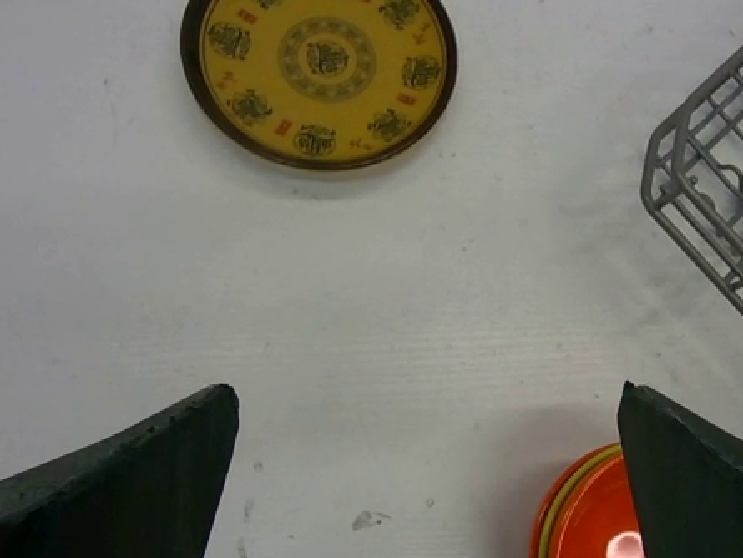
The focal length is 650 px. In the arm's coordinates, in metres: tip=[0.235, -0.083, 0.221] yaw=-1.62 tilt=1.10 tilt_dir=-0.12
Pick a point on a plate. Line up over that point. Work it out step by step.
Plate: pixel (319, 52)
Spot straight below the gripper: (381, 466)
Error right in the image ≈ -0.043 m
Error up in the image ≈ 0.230 m
Image right, in the arm's axes = (cos(yaw), sin(yaw)) = (cos(-1.62), sin(-1.62)) = (-0.049, -0.999)
Image up, in the arm's axes = (-sin(yaw), cos(yaw)) = (0.999, -0.049)
Move = error right · image right + error up · image up = -0.043 · (-0.049, -0.999) + 0.230 · (0.999, -0.049) = (0.232, 0.032) m
New position = tip + move = (0.235, -0.083) + (0.232, 0.032) = (0.467, -0.051) m
Length of the move = √(0.232² + 0.032²) = 0.234 m
Lined up before the move (within 0.02 m)? 0.234 ≥ 0.02, so no
